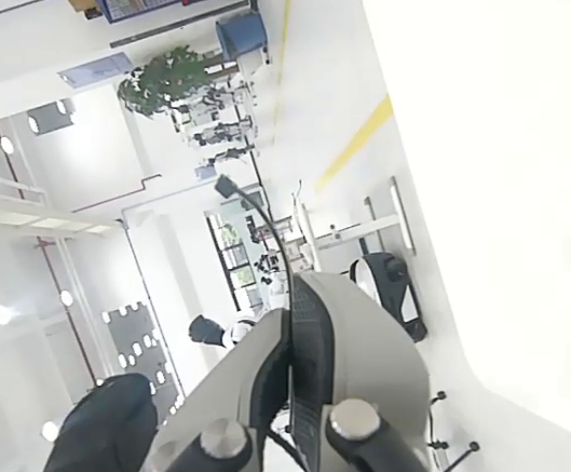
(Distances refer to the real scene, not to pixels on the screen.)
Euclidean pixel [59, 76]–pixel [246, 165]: 9.8 feet
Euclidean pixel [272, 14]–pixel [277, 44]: 0.9 feet
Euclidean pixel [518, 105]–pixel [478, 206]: 0.4 feet
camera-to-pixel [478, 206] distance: 1.7 feet
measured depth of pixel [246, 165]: 25.5 feet
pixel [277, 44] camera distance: 16.7 feet
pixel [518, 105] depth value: 1.3 feet
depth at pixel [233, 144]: 25.3 feet
